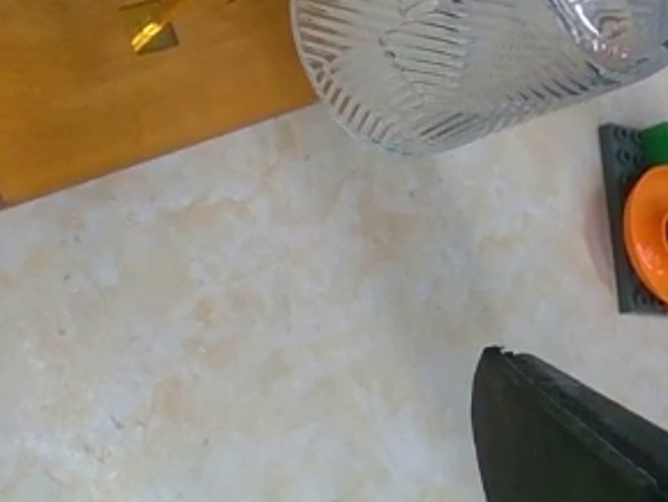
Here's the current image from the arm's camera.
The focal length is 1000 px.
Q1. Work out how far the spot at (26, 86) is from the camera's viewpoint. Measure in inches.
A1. About 17.3 in

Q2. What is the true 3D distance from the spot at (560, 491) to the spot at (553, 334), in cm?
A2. About 52.6 cm

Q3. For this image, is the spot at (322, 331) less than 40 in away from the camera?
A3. Yep

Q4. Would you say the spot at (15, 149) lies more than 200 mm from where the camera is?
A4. Yep

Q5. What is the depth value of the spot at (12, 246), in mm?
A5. About 441 mm

